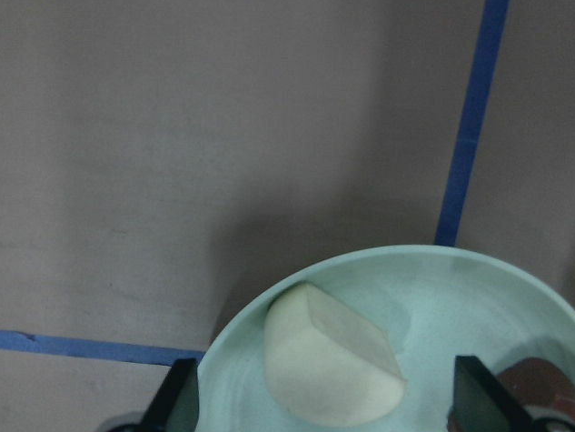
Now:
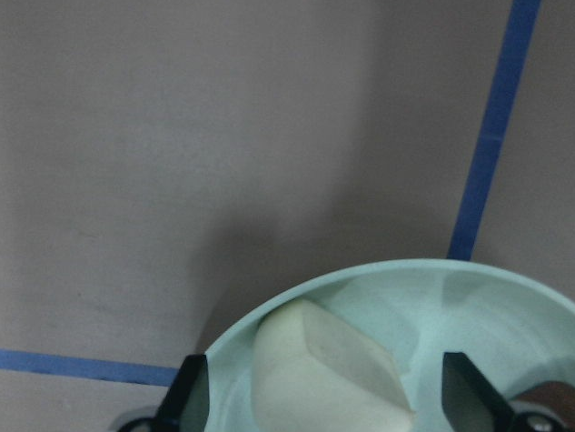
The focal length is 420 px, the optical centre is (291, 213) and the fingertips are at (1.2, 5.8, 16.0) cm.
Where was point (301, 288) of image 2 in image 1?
[305, 272]
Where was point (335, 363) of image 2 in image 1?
[336, 336]
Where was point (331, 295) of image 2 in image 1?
[331, 280]
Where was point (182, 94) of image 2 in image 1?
[200, 107]
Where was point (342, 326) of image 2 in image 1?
[342, 308]
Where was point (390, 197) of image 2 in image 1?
[382, 194]
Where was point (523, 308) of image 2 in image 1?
[501, 290]
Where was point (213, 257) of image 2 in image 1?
[227, 249]
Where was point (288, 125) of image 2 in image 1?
[293, 132]
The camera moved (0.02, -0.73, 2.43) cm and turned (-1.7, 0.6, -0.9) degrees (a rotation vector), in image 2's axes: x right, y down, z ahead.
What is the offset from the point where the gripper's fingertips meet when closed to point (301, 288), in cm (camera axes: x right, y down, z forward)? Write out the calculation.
In image 1: (305, 272)
Lens distortion: small
Corrected for the turn = (305, 272) rotated by (1.7, -0.6, 0.9) degrees = (300, 260)
Parallax in y = 260 - 288 = -28 px
Pixels from centre = 260 - 213 = 47 px
Depth = (focal length · move down - pixels from centre · move ahead) / parallax = (420 · (-0.73) - 47 · 2.43) / (-28) = (-306.6 - 114.21) / (-28) = -420.81 / (-28) = 15.0 cm
Right of the camera = (x - centre x) · depth / focal length = (301 - 291) · 15.0 / 420 = 0.4 cm
Down from the camera = (y - centre y) · depth / focal length = (288 - 213) · 15.0 / 420 = 2.7 cm
Offset = (right, down, depth) - fingertips = (0.4, 2.7, 15.0) - (1.2, 5.8, 16.0) = (-0.8, -3.1, -1.0) cm
Would the fingertips close on that exact spot? no
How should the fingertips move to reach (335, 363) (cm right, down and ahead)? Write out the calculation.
In image 1: (336, 336)
Lens distortion: small
Corrected for the turn = (336, 336) rotated by (1.7, -0.6, 0.9) degrees = (329, 323)
Parallax in y = 323 - 363 = -40 px
Pixels from centre = 323 - 213 = 110 px
Depth = (focal length · move down - pixels from centre · move ahead) / parallax = (420 · (-0.73) - 110 · 2.43) / (-40) = (-306.6 - 267.3) / (-40) = -573.9 / (-40) = 14.3 cm
Right of the camera = (x - centre x) · depth / focal length = (335 - 291) · 14.3 / 420 = 1.5 cm
Down from the camera = (y - centre y) · depth / focal length = (363 - 213) · 14.3 / 420 = 5.1 cm
Offset = (right, down, depth) - fingertips = (1.5, 5.1, 14.3) - (1.2, 5.8, 16.0) = (0.3, -0.7, -1.7) cm
Would the fingertips close on that exact spot? yes
